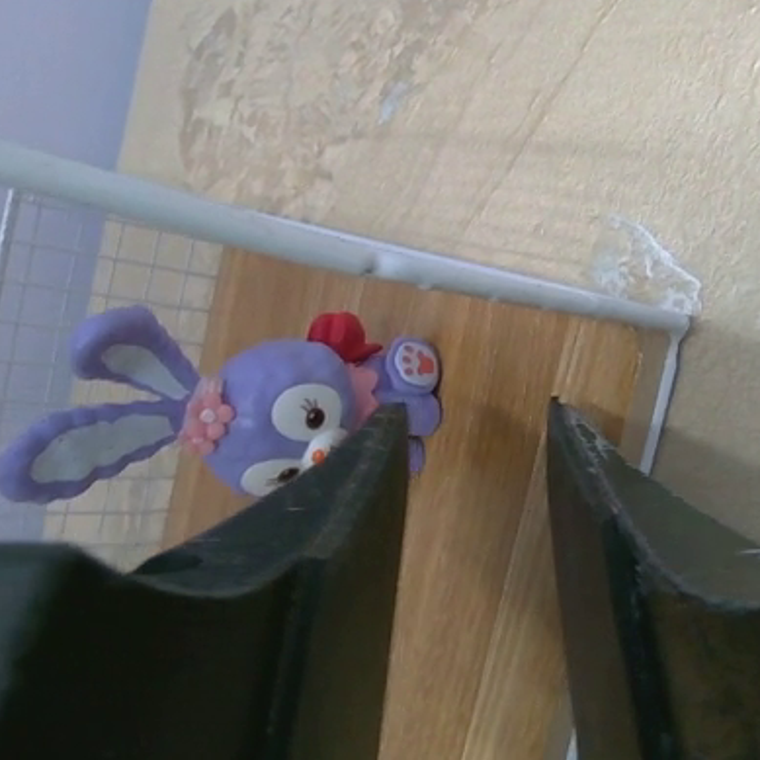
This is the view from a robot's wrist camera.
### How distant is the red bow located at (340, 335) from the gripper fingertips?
Looks like 4.6 cm.

